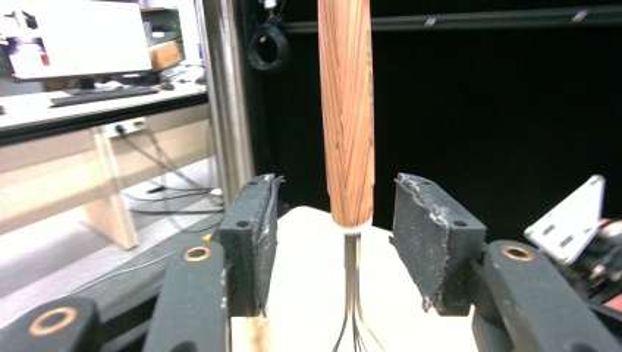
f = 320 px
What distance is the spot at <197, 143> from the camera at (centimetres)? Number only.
158.5
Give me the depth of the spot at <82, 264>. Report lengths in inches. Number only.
54.1
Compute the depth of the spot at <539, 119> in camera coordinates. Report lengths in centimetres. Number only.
93.2
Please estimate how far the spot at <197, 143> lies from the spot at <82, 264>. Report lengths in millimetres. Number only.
731
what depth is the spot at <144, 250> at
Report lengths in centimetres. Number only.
144.9
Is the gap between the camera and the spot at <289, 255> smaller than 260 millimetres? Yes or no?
No.
